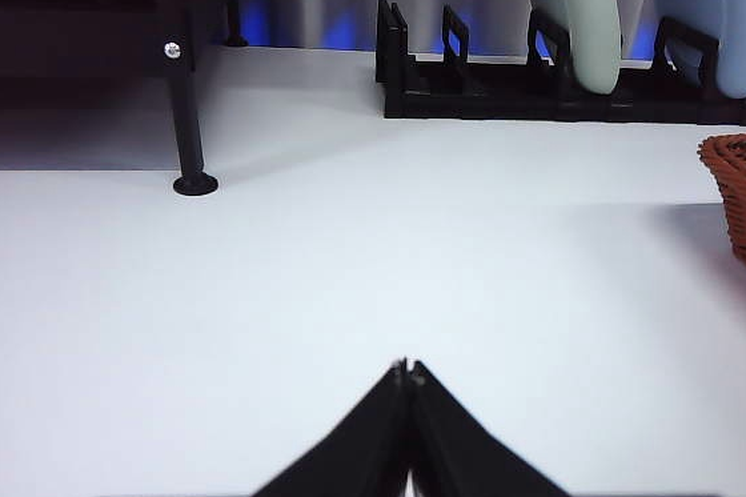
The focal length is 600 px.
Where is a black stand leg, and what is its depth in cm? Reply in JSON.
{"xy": [195, 184], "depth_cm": 39.6}
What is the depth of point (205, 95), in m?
0.552
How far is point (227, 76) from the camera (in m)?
0.600
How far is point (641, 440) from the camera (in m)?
0.254
